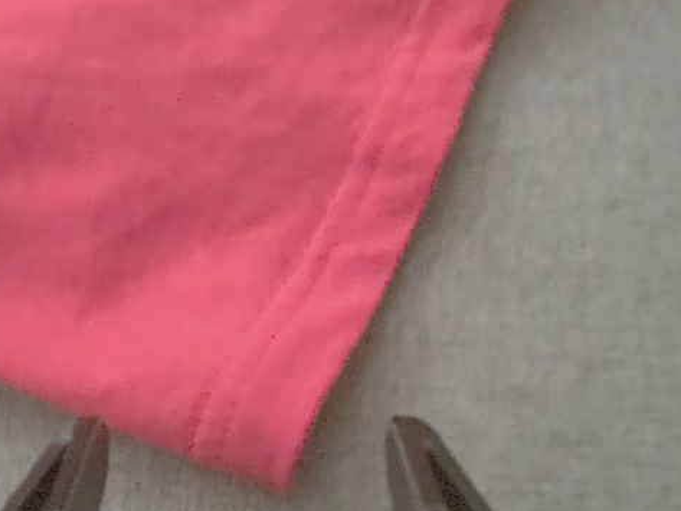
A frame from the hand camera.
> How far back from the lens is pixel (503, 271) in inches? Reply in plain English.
Its depth is about 6.1 in.
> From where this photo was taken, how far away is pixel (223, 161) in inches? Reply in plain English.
It's roughly 6.3 in from the lens.
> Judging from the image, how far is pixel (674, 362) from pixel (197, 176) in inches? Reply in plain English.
I get 4.0 in.
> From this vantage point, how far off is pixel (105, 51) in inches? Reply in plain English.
Roughly 6.7 in.
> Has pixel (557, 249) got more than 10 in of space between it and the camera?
no
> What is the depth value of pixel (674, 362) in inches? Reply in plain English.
5.6 in from the camera.
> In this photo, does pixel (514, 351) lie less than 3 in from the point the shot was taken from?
no
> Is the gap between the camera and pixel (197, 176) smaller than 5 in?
no
